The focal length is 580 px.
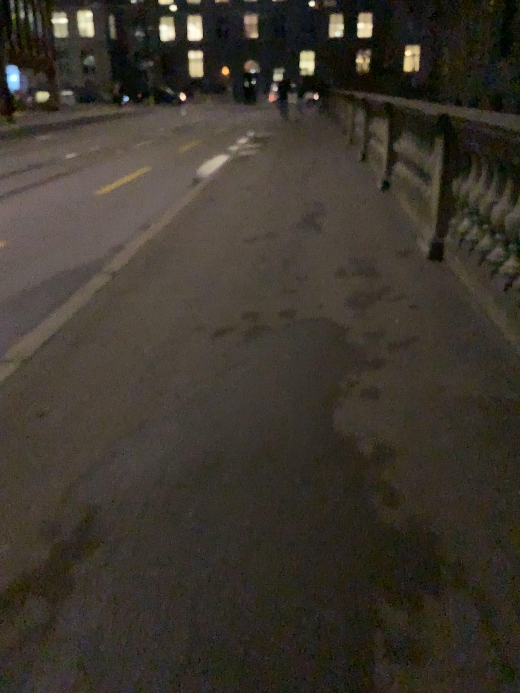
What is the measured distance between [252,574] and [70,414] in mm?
1267

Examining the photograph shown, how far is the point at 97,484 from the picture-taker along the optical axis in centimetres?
211

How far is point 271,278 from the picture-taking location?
433cm

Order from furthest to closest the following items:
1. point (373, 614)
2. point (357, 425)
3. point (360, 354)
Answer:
point (360, 354)
point (357, 425)
point (373, 614)

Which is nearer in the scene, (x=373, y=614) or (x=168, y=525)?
(x=373, y=614)

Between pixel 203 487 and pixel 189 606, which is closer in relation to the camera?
pixel 189 606

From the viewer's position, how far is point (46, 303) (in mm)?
4258

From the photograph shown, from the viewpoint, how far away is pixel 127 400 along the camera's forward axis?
2.68m

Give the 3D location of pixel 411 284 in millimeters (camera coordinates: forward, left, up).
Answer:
(4023, -1060, 379)

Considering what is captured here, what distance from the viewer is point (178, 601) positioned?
1602 millimetres

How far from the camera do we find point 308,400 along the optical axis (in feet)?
8.56

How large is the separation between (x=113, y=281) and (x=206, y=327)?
1.34m

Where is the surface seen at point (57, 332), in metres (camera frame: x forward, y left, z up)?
(3.52, 1.23, 0.04)

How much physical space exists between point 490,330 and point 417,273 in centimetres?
114

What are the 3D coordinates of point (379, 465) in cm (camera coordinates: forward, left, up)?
(214, -44, -47)

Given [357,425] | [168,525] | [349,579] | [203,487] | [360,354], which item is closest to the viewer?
[349,579]

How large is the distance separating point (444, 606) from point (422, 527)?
0.99 ft

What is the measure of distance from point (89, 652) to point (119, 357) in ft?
6.04

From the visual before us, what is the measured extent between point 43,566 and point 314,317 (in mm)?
2233

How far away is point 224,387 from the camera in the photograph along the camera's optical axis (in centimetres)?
277

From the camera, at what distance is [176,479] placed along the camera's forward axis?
212 cm

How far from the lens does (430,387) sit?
2658 millimetres

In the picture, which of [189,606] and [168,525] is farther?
[168,525]
